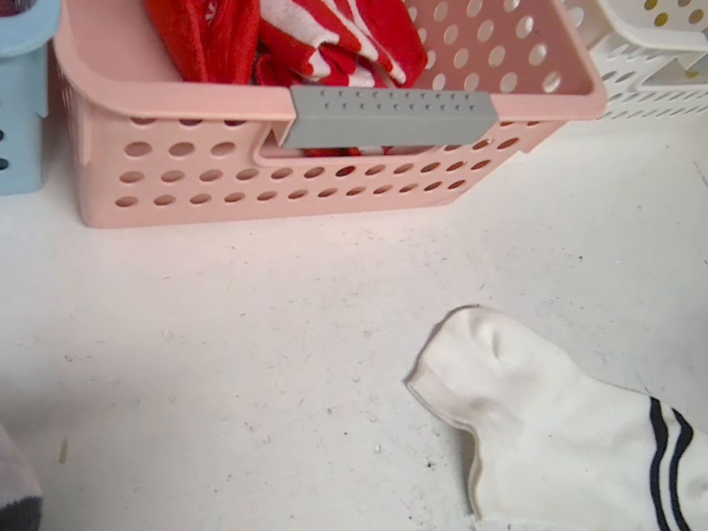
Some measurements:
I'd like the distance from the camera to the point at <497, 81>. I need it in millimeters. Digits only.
274

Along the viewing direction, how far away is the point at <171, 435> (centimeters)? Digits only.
17.2

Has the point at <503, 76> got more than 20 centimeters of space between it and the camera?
yes

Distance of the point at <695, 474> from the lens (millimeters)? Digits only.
301

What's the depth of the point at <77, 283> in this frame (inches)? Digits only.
7.0

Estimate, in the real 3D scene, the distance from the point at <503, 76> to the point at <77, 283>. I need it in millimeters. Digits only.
214

